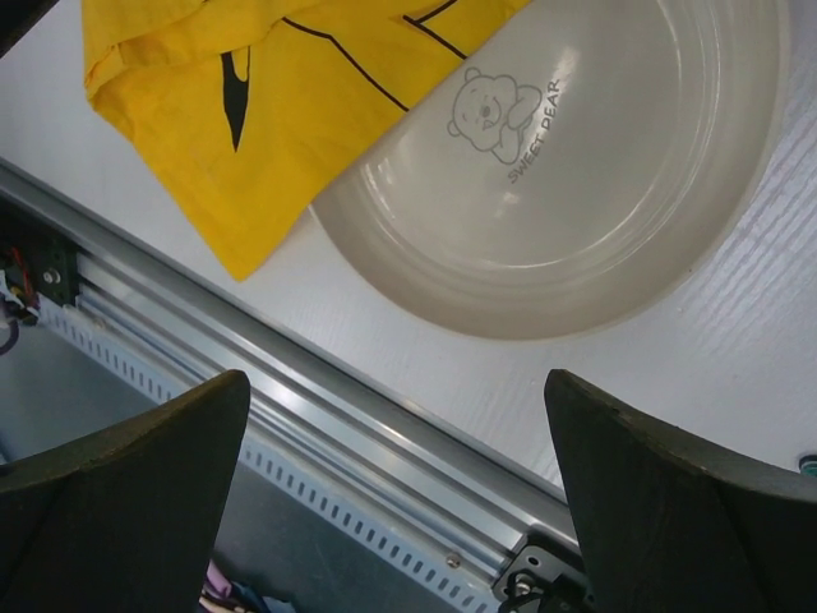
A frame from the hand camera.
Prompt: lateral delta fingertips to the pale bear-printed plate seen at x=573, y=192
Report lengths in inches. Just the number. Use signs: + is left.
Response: -3.0

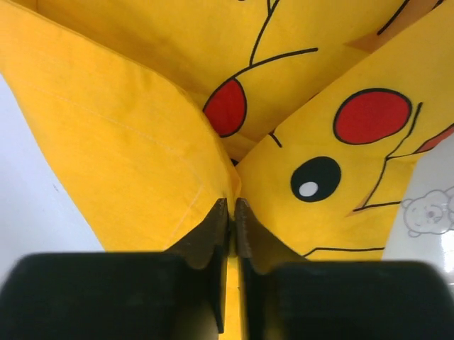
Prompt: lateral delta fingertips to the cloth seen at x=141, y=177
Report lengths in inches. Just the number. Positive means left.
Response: +2.6

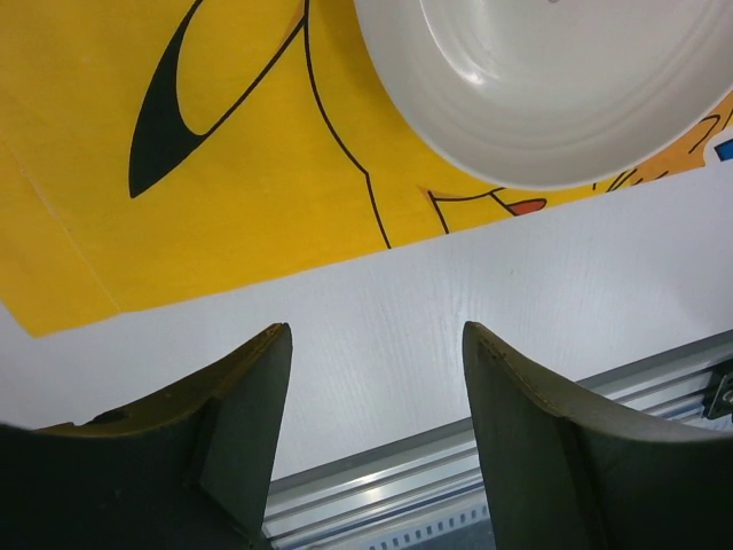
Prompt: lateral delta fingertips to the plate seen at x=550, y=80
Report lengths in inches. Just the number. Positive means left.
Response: -3.2

